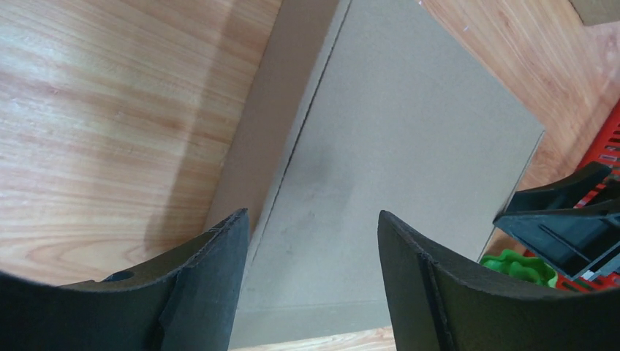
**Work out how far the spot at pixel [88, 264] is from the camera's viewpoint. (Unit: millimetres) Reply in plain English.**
About 176 millimeters from the camera.

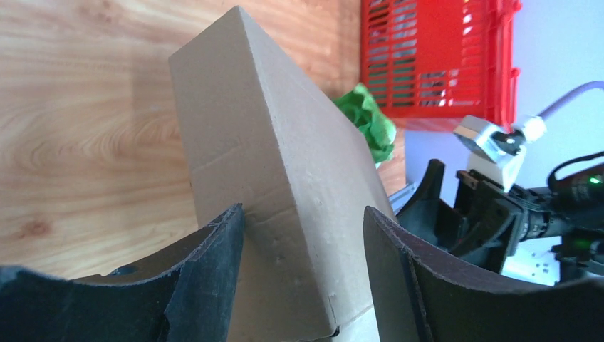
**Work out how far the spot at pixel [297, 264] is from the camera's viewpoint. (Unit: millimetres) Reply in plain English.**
About 138 millimeters from the camera.

